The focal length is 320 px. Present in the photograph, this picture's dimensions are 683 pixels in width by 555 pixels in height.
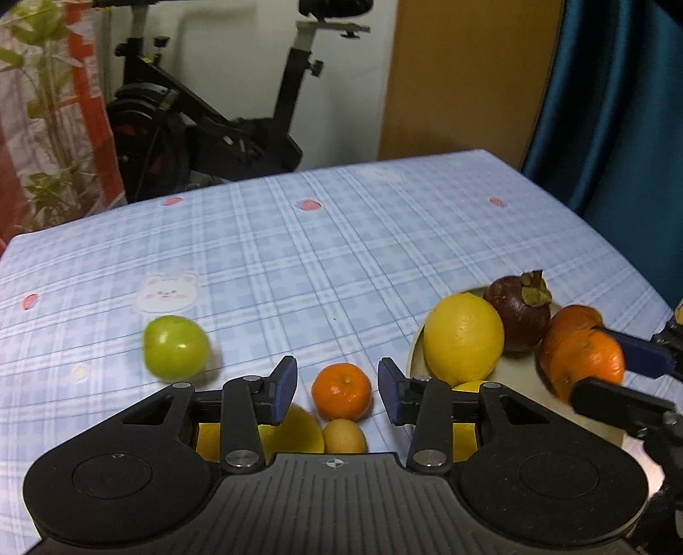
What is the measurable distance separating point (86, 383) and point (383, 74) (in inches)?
47.20

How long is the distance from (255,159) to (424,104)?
616 mm

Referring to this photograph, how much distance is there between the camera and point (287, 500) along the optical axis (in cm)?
5.1

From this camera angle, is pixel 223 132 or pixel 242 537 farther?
pixel 223 132

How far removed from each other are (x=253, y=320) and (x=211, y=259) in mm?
88

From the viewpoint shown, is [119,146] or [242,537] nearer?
[242,537]

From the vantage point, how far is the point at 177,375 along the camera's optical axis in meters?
0.182

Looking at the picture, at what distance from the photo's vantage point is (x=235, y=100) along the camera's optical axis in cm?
103.3

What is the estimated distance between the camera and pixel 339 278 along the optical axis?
0.913 feet

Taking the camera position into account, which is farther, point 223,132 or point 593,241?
point 223,132

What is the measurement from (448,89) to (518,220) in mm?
298

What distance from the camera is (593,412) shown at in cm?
9.4

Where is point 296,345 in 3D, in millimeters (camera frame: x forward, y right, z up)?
(229, -30, -42)

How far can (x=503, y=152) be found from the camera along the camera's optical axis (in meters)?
0.557

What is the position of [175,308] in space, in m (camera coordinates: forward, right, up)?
(0.242, -0.136, -0.017)

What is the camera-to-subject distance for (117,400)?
18.0cm

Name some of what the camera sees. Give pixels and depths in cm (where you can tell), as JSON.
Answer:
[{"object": "exercise bike", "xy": [205, 129], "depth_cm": 70.1}, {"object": "blue curtain", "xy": [620, 107]}, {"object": "red-orange fruit", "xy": [570, 317], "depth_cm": 19.3}, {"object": "mangosteen", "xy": [518, 314], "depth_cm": 19.7}, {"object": "green fruit", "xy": [175, 347], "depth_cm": 17.8}, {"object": "blue plaid tablecloth", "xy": [342, 257], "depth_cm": 29.8}]

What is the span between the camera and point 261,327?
0.238 metres
